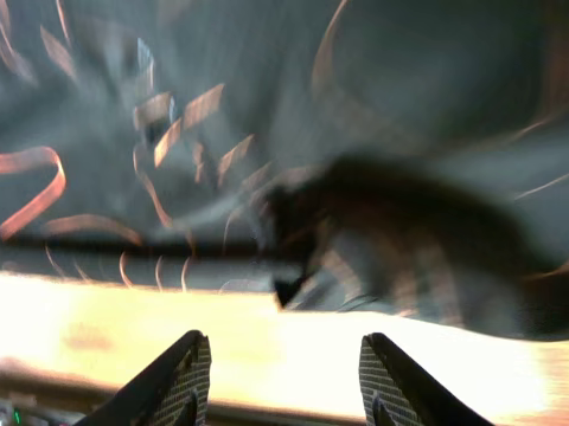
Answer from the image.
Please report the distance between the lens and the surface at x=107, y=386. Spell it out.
Thirty-six centimetres.
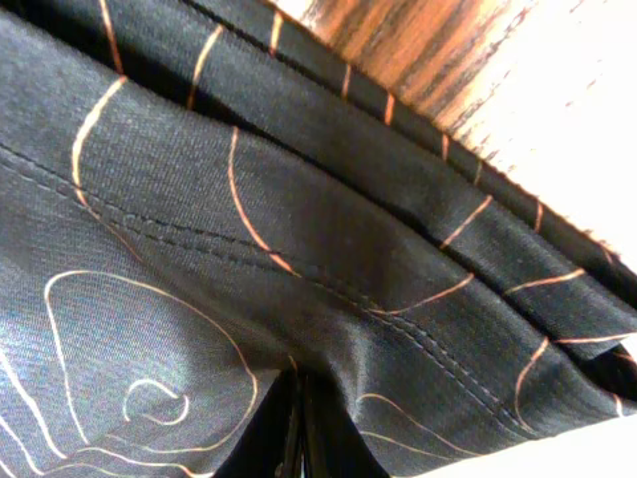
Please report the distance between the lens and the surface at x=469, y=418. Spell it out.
Ten centimetres.
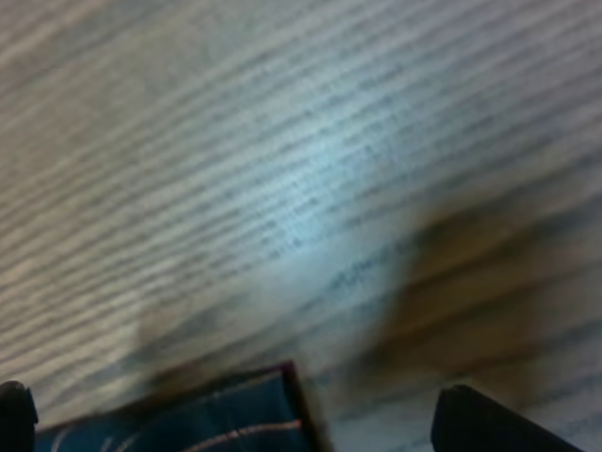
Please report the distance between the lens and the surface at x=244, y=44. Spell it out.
Twelve centimetres.
